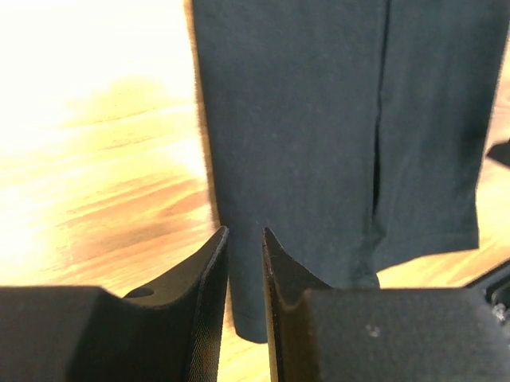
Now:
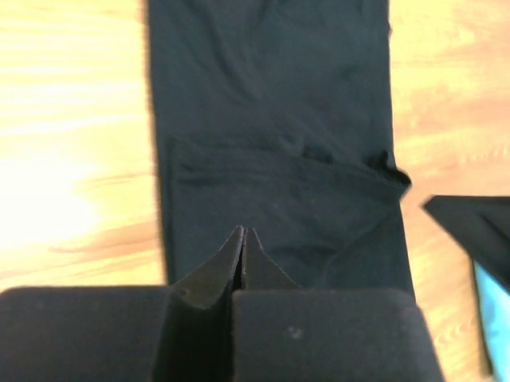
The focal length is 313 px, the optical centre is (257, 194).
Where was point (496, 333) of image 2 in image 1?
out of view
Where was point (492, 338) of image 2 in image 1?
out of view
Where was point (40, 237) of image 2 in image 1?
out of view
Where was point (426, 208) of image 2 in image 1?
moved
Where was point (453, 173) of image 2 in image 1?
out of view
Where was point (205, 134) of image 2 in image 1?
out of view
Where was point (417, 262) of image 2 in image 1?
out of view
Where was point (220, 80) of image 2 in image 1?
out of view
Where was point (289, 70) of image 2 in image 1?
out of view
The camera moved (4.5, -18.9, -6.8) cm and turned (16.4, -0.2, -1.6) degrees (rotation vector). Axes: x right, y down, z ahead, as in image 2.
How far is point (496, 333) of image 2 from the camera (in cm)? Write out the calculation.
In image 1: out of view, so can't triangulate
Depth by eye ≈ 40.2 cm
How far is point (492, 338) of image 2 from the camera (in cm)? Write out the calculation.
In image 1: out of view, so can't triangulate
Depth by eye ≈ 40.6 cm
